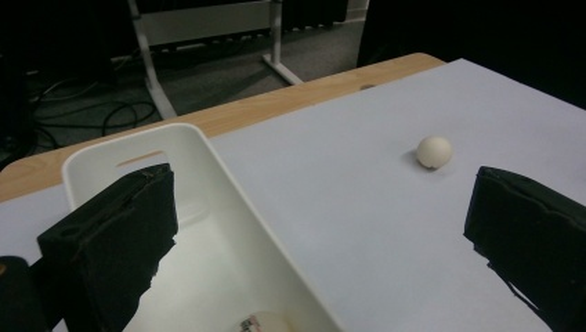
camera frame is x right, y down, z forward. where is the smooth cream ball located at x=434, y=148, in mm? (167, -20, 348)
